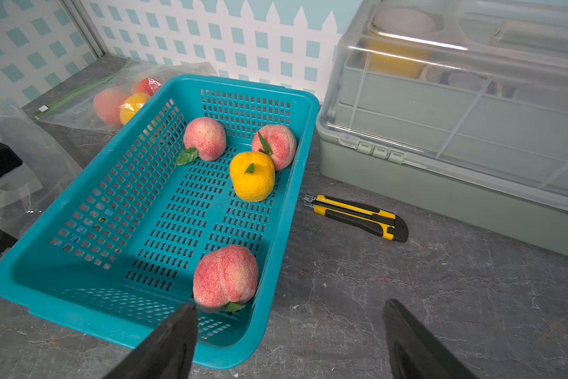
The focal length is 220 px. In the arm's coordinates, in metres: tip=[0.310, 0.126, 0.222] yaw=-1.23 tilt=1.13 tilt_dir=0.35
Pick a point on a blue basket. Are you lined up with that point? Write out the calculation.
Blue basket: pixel (98, 269)
Spot straight below the gripper: (289, 360)
Gap right in the picture ≈ -0.248 m
Gap up in the picture ≈ 0.085 m
Picture right, in the arm's axes = (cos(yaw), sin(yaw)) = (cos(-1.23), sin(-1.23)) = (0.334, -0.942)
Picture up, in the arm's axes = (-sin(yaw), cos(yaw)) = (0.942, 0.334)
Move = gap right × picture right + gap up × picture up = -0.248 × (0.334, -0.942) + 0.085 × (0.942, 0.334) = (-0.003, 0.262) m
Goal = tip + move = (0.310, 0.126) + (-0.003, 0.262) = (0.307, 0.388) m
Length of the move = √((-0.003)² + 0.262²) = 0.262 m
Lined up (within 0.02 m)? 0.262 ≥ 0.02, so no
